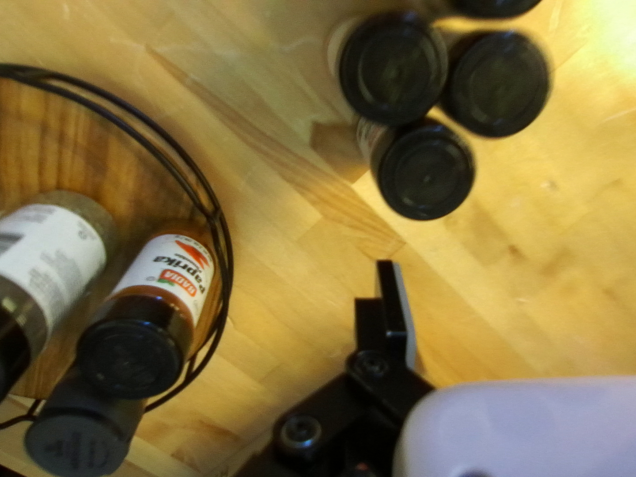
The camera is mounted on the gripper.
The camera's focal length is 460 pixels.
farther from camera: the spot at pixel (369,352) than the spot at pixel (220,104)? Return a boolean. false
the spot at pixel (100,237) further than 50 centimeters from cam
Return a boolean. false
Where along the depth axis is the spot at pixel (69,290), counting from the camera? 22.1 centimeters
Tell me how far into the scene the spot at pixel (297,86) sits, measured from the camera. 28.7 centimeters
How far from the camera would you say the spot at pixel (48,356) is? 32.7 centimeters
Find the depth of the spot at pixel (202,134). 29.7 centimeters
